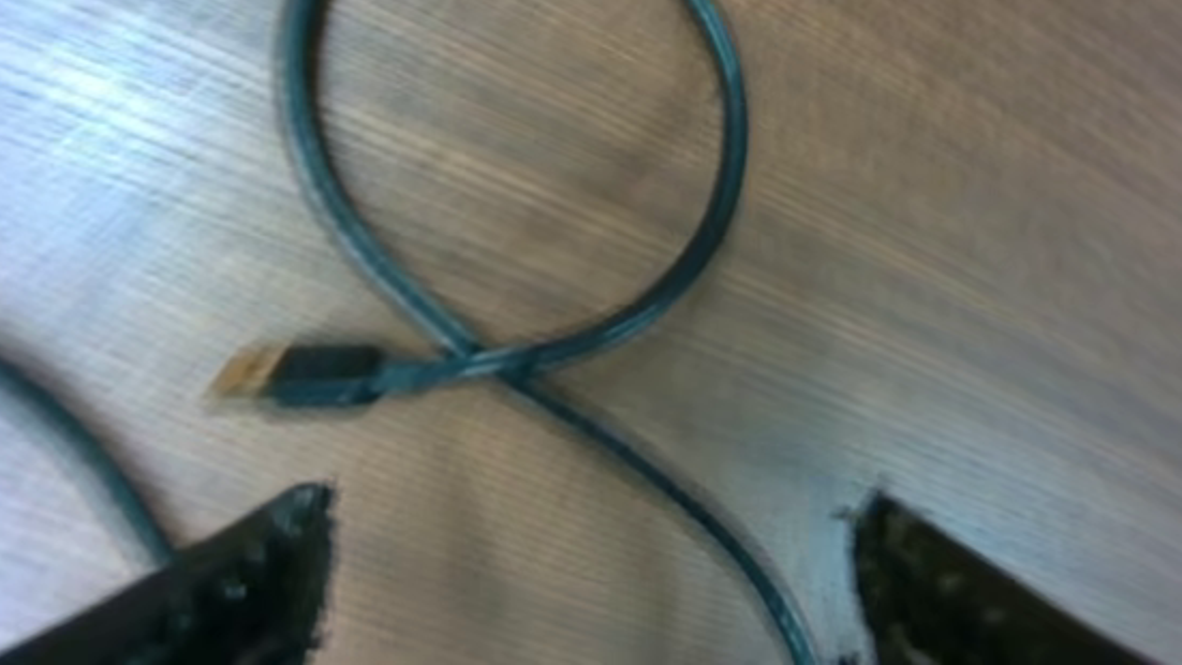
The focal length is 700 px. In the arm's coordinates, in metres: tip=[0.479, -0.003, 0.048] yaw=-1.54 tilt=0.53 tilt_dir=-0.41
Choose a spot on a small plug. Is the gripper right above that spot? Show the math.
Small plug: pixel (305, 376)
Going straight down, the gripper lands at: (533, 438)
Gap right in the picture: about -0.046 m
Gap up in the picture: about 0.015 m
Picture right, in the arm's axes = (cos(yaw), sin(yaw)) = (cos(-1.54), sin(-1.54)) = (0.031, -1.000)
Picture up, in the arm's axes = (-sin(yaw), cos(yaw)) = (1.000, 0.031)
Move = gap right * picture right + gap up * picture up = -0.046 * (0.031, -1.000) + 0.015 * (1.000, 0.031) = (0.014, 0.046) m
New position = tip + move = (0.479, -0.003) + (0.014, 0.046) = (0.493, 0.043) m
Length of the move = sqrt(0.014^2 + 0.046^2) = 0.048 m
Lined up (within 0.02 m)? 0.048 >= 0.02, so no
